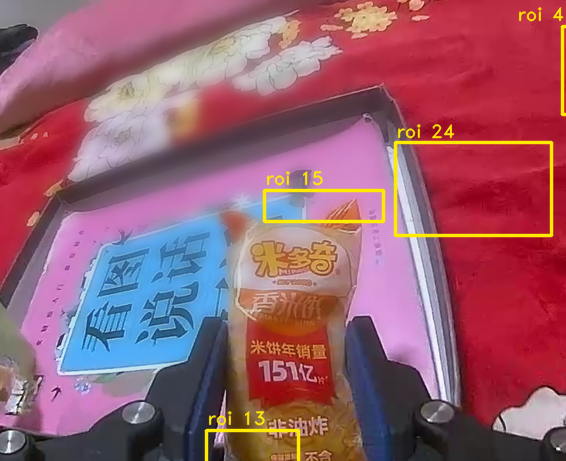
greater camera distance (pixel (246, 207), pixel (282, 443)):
pixel (246, 207)
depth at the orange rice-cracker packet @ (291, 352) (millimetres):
112
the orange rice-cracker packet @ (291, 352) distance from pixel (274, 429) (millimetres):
21
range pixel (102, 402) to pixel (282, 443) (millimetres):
160
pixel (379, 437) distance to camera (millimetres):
78
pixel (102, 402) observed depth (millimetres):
218
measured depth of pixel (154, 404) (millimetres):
84
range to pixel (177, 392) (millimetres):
88
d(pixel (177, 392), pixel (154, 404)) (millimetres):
6
